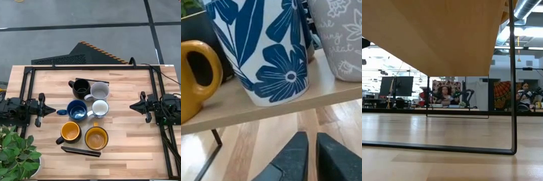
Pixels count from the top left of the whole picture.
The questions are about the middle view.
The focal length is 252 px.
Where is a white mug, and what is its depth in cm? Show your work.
Position in the image: (262, 44)
Edges: (227, 58), (302, 32)
Size in pixels = √((302 − 227)² + (58 − 32)²) = 79 px
Real size ≈ 7.7 cm
Distance from the camera = focal length × real size / size in pixels = 252 × 7.7 / 79 = 24.6 cm
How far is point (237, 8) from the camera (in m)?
0.21
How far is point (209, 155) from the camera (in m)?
0.50
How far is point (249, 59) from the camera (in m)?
0.23
